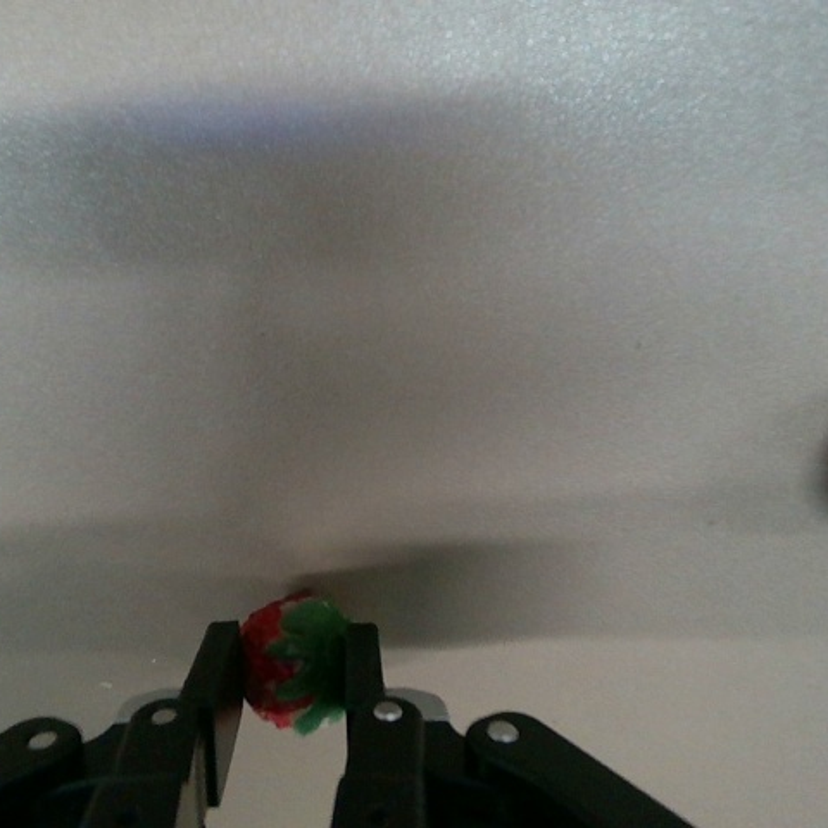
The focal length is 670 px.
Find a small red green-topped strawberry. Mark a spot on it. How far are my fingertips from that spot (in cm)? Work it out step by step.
Where the fingertips would meet: pixel (293, 659), depth ≈ 16.4 cm
Small red green-topped strawberry: pixel (292, 639), depth ≈ 14.7 cm
Forward = object depth − fingertip depth = 14.7 − 16.4 = -1.7 cm
Right of the fingertips ≈ 0.1 cm
Down from the fingertips ≈ -1.1 cm
Straight-line distance = √(forward² + right² + down²) = √((-1.7)² + 0.1² + (-1.1)²) = 2.0 cm
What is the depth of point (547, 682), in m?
0.172
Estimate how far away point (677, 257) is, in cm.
12.7
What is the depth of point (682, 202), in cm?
12.3
